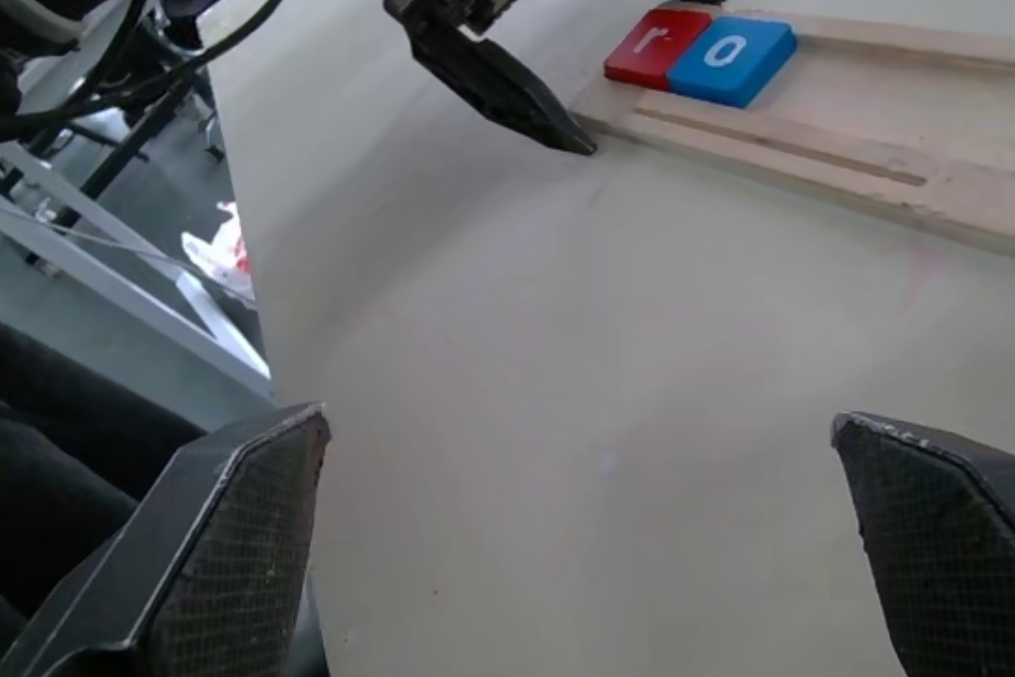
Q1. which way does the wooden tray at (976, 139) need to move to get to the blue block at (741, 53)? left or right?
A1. left

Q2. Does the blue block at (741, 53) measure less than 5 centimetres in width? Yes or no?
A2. yes

